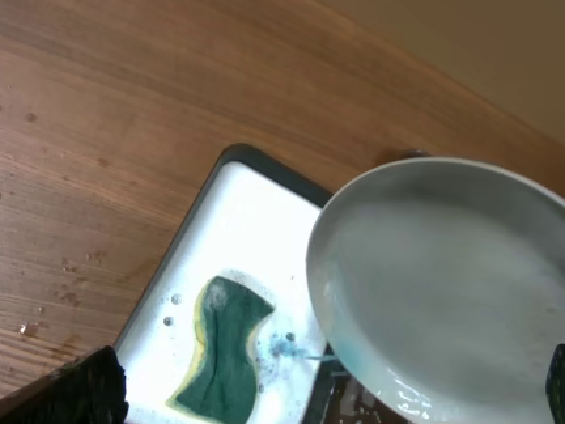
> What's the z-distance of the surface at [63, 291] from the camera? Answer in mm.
370 millimeters
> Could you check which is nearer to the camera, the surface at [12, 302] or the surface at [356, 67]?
The surface at [12, 302]
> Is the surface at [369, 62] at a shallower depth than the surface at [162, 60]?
No
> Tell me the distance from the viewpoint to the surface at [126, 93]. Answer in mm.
447 millimeters
